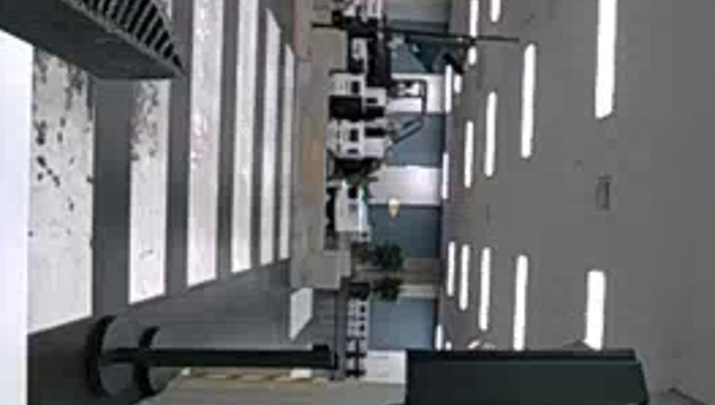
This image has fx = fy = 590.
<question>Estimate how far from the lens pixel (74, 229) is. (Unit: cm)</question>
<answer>214.1 centimeters.</answer>
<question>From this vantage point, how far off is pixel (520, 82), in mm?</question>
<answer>Its depth is about 7143 millimeters.</answer>
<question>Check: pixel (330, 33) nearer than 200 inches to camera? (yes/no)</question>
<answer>no</answer>
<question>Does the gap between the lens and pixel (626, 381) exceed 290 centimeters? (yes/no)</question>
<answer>no</answer>
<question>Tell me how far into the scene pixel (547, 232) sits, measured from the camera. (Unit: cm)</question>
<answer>It's 564.4 centimeters away.</answer>
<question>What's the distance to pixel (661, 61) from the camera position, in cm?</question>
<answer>Somewhere near 351.3 centimeters.</answer>
